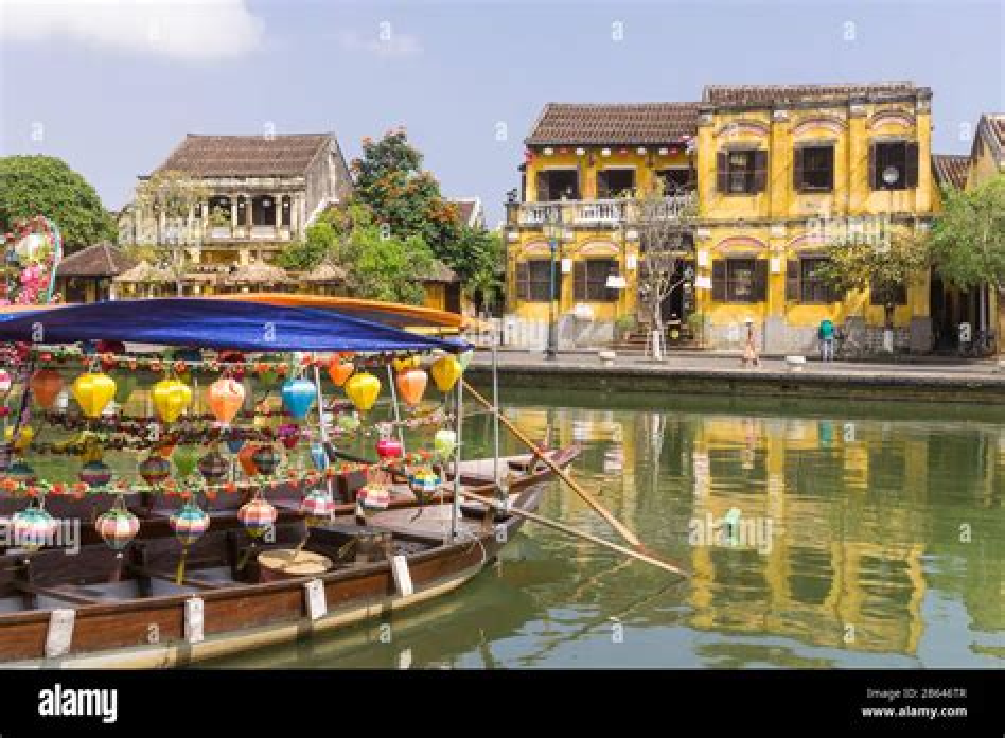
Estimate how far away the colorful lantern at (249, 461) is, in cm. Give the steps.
Edges: (248, 442), (248, 476)
Real size ~ 27.5 cm
Size in the image = 476 - 442 = 34 px
Focal length ~ 1240 px
Depth = focal length * real size / size in the image = 1240 * 27.5 / 34 = 1002.9 cm
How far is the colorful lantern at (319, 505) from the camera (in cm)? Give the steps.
Edges: (316, 487), (316, 524)
Real size ~ 28.8 cm
Size in the image = 524 - 487 = 37 px
Depth = focal length * real size / size in the image = 1240 * 28.8 / 37 = 965.2 cm
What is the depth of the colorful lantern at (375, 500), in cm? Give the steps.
Edges: (356, 500), (391, 500)
Real size ~ 28.6 cm
Size in the image = 391 - 356 = 35 px
Depth = focal length * real size / size in the image = 1240 * 28.6 / 35 = 1013.3 cm
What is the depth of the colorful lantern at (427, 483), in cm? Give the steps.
Edges: (423, 467), (423, 503)
Real size ~ 30.2 cm
Size in the image = 503 - 467 = 36 px
Depth = focal length * real size / size in the image = 1240 * 30.2 / 36 = 1040.2 cm
